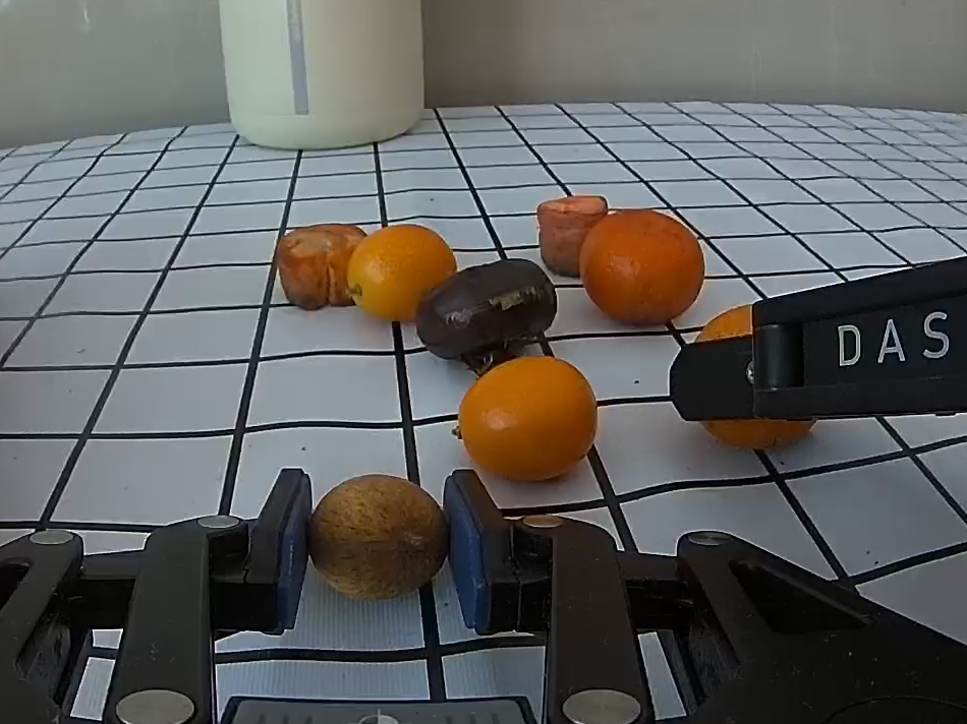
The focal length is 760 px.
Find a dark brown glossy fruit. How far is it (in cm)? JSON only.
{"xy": [488, 307], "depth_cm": 21.5}
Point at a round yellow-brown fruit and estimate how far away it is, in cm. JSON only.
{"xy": [378, 536], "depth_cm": 13.1}
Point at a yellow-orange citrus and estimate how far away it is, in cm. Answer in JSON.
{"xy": [401, 272], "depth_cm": 24.7}
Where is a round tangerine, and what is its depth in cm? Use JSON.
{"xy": [642, 266], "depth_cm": 23.3}
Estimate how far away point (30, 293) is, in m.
0.300
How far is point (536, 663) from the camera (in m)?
0.134
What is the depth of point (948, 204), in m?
0.350
